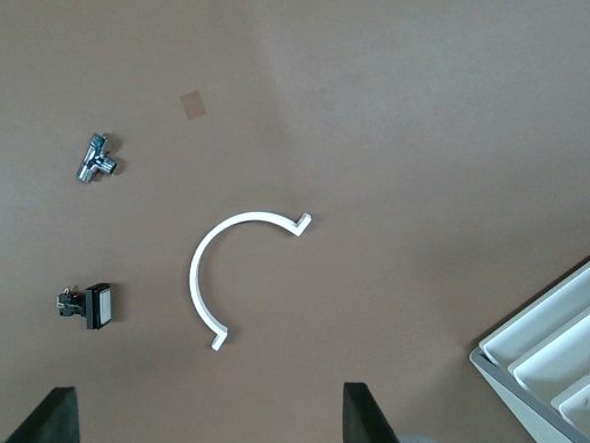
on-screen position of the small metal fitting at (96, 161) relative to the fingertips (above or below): above
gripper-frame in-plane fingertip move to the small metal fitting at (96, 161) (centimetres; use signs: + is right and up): [-16.2, +10.4]
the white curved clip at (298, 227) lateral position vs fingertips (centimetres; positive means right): +7.7
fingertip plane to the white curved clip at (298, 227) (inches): 14.6
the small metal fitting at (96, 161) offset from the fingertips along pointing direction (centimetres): 37.9
